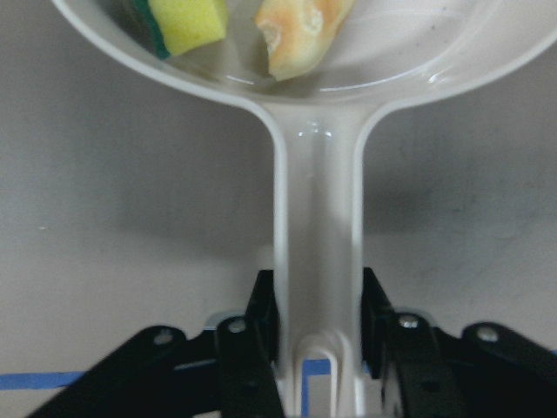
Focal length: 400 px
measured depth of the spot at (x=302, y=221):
14.5 cm.
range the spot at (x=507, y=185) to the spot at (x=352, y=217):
11.8 cm.
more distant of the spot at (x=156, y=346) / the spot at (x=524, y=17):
The spot at (x=524, y=17).
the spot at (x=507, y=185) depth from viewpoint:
21.1 cm.
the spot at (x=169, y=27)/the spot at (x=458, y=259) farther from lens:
The spot at (x=458, y=259).
